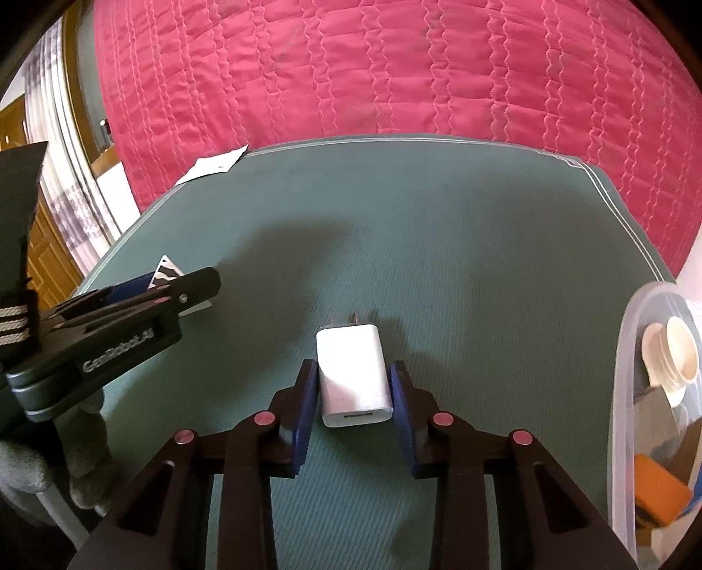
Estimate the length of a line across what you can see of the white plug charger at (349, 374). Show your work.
True size ≈ 2.8 cm
Endpoints: (320, 378), (385, 371)
Size in the image = √((385 − 320)² + (378 − 371)²) = 65 px
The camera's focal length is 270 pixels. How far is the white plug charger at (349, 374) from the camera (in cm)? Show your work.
Distance = focal length × true size ÷ size in the image = 270 × 2.8 ÷ 65 = 11.6 cm
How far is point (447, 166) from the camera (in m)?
0.282
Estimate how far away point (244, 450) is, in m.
0.060
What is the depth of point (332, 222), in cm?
23.0
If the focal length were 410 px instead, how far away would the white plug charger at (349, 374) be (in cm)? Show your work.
Distance = focal length × true size ÷ size in the image = 410 × 2.8 ÷ 65 = 17.7 cm
